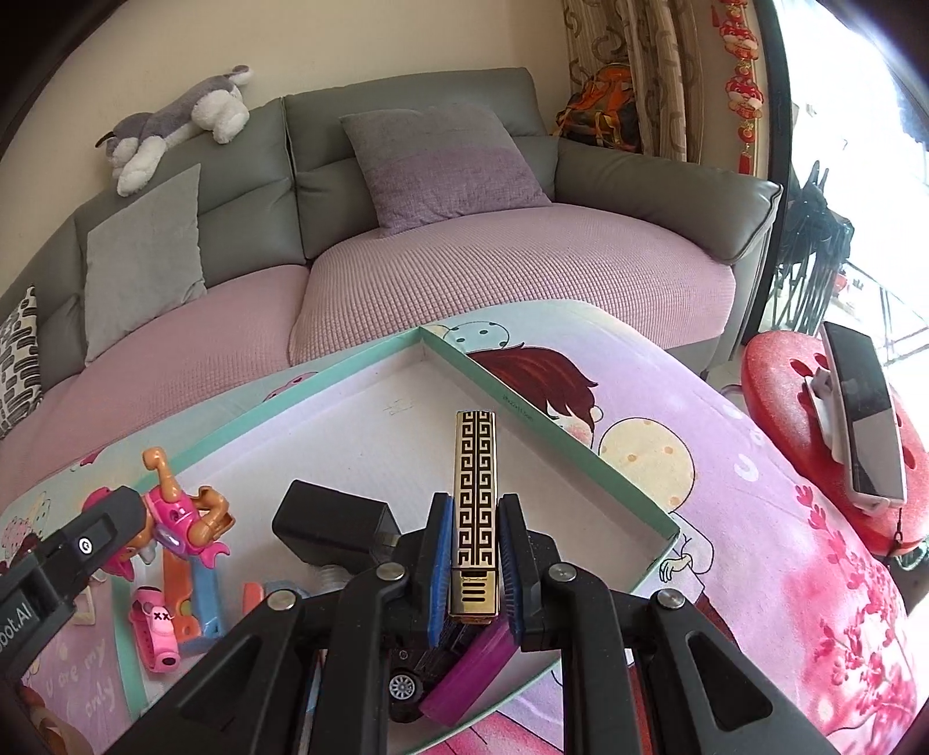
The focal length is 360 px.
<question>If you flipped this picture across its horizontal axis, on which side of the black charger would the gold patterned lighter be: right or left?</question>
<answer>right</answer>
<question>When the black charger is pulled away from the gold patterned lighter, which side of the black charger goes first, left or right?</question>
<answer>left</answer>
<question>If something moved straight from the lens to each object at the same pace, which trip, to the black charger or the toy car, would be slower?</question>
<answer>the black charger</answer>
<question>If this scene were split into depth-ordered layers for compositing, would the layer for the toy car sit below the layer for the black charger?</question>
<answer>no</answer>
